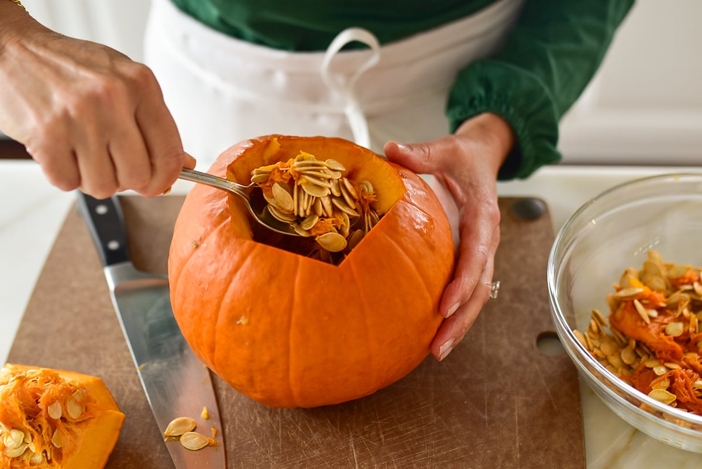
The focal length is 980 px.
Seen from the camera, the metal spoon lies at a depth of 0.73 meters.
Side to side, the width of the orange pumpkin seen at (303, 296) is about 0.20 meters.
The z-distance from the camera to the orange pumpkin seen at (303, 296) is 0.69 meters.
